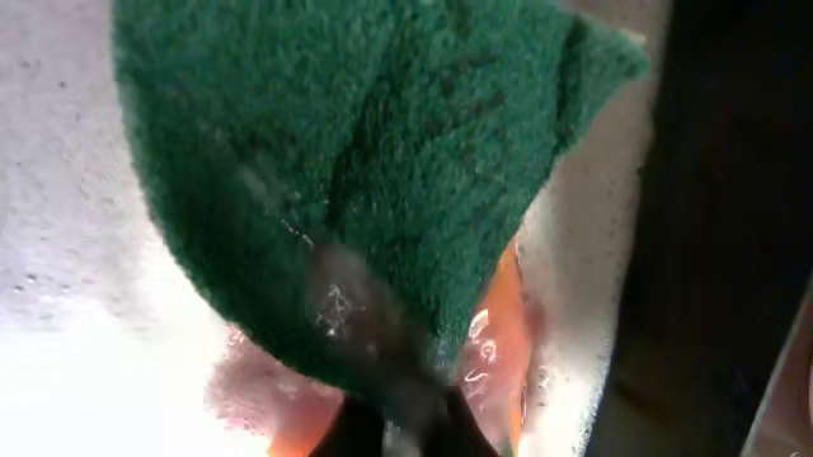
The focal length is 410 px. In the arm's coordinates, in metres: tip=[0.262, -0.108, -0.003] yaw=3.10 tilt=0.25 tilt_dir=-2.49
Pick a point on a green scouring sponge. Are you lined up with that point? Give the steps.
Green scouring sponge: pixel (343, 165)
Going straight down, the gripper lands at: (406, 374)
Gap right in the picture ≈ -0.013 m
Gap up in the picture ≈ 0.049 m
Picture right, in the arm's axes = (cos(yaw), sin(yaw)) = (cos(3.10), sin(3.10)) = (-0.999, 0.042)
Picture up, in the arm's axes = (-sin(yaw), cos(yaw)) = (-0.042, -0.999)
Move = gap right · picture right + gap up · picture up = -0.013 · (-0.999, 0.042) + 0.049 · (-0.042, -0.999) = (0.011, -0.049) m
Target = tip + move = (0.262, -0.108) + (0.011, -0.049) = (0.273, -0.157) m
Length of the move = √(0.011² + (-0.049)²) = 0.050 m
Lined up (within 0.02 m)? 0.050 ≥ 0.02, so no
